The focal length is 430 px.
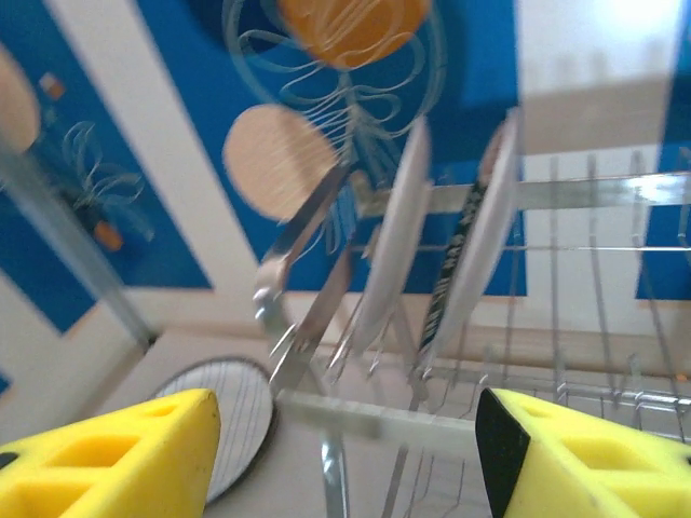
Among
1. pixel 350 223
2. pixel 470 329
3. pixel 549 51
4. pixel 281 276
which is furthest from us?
pixel 470 329

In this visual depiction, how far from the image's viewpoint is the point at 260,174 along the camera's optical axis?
59.2 centimetres

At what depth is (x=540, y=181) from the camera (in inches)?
14.49

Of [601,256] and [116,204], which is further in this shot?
[116,204]

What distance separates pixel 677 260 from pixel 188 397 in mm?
568

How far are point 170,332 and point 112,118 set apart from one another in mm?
496

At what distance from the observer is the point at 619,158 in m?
0.43

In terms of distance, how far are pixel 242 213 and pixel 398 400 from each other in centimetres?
37.5

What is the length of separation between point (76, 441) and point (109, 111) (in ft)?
2.17

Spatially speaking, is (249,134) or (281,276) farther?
(249,134)

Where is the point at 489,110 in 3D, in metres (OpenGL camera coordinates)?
(0.152, 0.155, -0.440)

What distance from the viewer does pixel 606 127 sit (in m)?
0.41

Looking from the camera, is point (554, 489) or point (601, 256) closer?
point (554, 489)

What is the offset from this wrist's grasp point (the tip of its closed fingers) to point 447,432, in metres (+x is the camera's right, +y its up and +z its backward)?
(0.051, -0.054, -0.119)

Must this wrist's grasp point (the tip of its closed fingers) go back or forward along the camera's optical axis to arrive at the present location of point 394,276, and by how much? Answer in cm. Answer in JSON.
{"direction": "forward", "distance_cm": 14.9}

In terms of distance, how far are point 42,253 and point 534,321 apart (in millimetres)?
859

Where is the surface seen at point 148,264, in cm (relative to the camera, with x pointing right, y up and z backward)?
(-37.8, -1.1, -81.9)

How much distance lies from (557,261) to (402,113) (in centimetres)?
26.8

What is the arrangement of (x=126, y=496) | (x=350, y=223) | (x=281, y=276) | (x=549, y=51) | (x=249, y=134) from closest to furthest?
(x=126, y=496) → (x=281, y=276) → (x=549, y=51) → (x=249, y=134) → (x=350, y=223)

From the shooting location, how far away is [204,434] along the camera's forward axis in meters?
0.09

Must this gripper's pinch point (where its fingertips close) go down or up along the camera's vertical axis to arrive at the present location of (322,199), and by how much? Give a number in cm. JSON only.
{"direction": "up", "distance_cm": 8.2}

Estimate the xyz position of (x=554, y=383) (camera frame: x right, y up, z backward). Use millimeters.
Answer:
(275, -162, -549)

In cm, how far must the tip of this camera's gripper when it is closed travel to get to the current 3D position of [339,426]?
16.8

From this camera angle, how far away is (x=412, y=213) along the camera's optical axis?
244mm

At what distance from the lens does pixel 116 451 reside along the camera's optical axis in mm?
72

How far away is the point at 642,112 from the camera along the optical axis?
396 millimetres

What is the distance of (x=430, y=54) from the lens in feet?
1.39
